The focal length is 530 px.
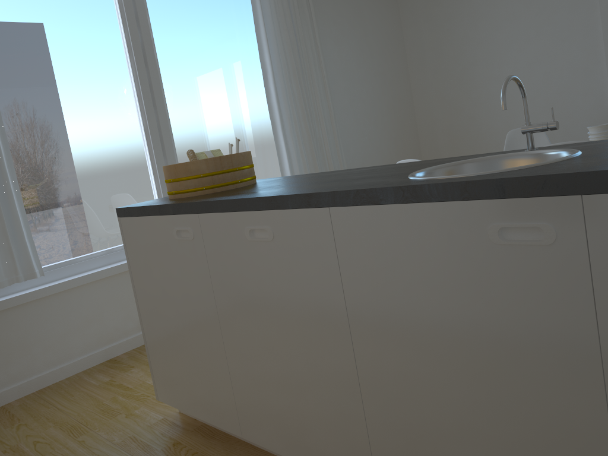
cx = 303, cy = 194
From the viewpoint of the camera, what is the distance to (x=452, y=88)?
5328 mm

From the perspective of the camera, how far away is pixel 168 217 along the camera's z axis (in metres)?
1.91

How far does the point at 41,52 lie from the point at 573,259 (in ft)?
10.2

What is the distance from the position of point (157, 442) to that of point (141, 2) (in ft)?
8.98

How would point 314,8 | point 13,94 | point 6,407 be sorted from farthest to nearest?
point 314,8, point 13,94, point 6,407

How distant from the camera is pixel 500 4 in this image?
4839 mm

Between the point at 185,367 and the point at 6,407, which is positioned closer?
the point at 185,367

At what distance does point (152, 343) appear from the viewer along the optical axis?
2193 millimetres

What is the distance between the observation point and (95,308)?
3.14 meters

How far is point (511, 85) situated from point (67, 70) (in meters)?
3.80

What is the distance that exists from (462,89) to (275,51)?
2.12m

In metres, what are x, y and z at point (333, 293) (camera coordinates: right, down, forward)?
(0.08, 0.26, 1.39)

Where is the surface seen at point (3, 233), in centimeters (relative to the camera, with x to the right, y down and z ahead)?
(-155, 20, 271)

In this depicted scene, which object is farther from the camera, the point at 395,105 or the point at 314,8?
the point at 395,105

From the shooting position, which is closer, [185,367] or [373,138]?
[185,367]

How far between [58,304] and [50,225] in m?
0.46

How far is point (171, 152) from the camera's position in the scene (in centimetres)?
363

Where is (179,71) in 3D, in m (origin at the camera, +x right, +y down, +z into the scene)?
(-0.89, -0.88, 3.74)

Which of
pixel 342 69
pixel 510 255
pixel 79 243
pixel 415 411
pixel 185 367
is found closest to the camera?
pixel 510 255

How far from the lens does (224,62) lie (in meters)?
4.03

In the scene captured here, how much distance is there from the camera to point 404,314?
1.24 meters

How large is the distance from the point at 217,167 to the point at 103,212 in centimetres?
156

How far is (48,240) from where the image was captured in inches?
121
